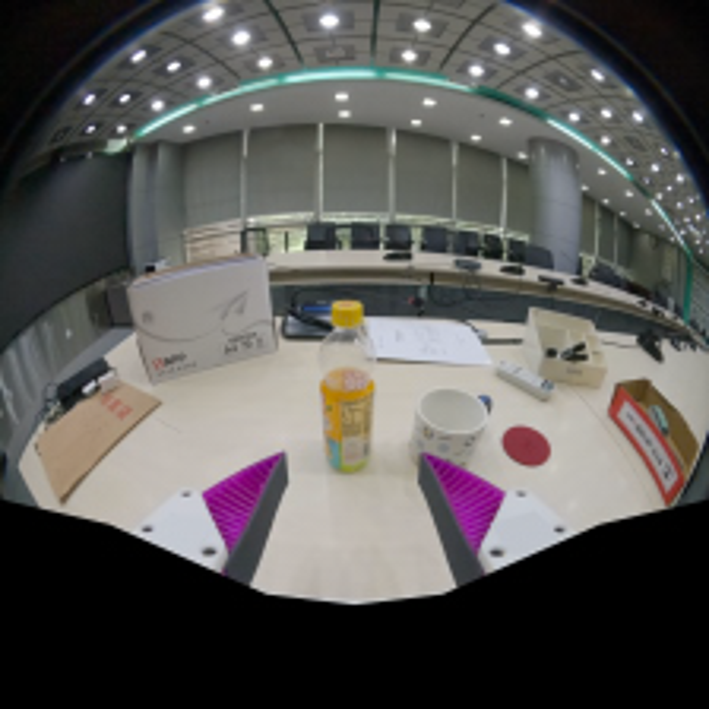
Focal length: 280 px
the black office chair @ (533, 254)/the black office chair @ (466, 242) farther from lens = the black office chair @ (466, 242)
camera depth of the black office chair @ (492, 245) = 5.212 m
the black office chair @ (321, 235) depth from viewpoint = 4.496 m
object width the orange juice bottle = 0.053 m
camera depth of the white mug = 0.385 m
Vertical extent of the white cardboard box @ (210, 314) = 0.223 m
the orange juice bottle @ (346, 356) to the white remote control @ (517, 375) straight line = 0.417 m
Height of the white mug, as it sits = 0.080 m
